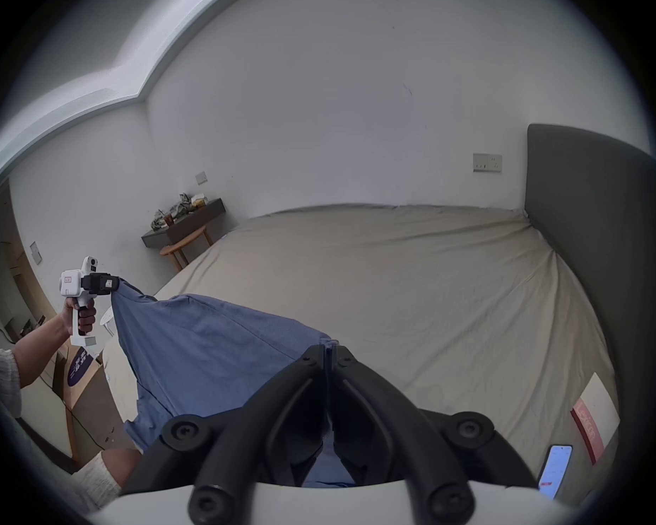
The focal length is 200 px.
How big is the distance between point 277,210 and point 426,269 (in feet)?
3.929

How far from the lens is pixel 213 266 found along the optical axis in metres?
0.990

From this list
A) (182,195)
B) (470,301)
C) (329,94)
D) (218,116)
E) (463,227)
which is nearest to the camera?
(470,301)

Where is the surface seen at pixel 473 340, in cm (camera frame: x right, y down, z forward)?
(33.4, 17.8, 35.9)

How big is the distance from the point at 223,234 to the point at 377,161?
1.641 meters

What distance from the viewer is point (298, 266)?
79.3 cm

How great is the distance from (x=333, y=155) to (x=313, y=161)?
0.142m

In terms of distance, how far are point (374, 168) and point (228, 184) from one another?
1.203m

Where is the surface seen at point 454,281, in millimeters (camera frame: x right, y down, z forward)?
(378, 55, 525)

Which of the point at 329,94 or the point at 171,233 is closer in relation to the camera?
the point at 329,94

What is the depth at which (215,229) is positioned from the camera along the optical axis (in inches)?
73.88

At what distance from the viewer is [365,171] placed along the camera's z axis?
1.071 metres

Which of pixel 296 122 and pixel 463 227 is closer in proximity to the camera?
pixel 463 227

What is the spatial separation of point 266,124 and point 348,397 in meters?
1.458

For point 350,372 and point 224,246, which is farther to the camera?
point 224,246

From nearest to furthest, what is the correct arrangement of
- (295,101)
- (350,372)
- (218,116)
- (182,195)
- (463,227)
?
1. (350,372)
2. (463,227)
3. (295,101)
4. (218,116)
5. (182,195)

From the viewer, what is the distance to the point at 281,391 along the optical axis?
6.5 centimetres

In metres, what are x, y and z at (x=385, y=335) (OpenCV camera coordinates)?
(0.137, 0.174, 0.448)

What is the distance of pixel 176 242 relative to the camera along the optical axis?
127.3 cm

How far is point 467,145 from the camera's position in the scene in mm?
756

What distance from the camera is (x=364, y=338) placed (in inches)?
17.99

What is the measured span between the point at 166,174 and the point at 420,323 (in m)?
2.726

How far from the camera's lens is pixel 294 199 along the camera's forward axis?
1362 mm
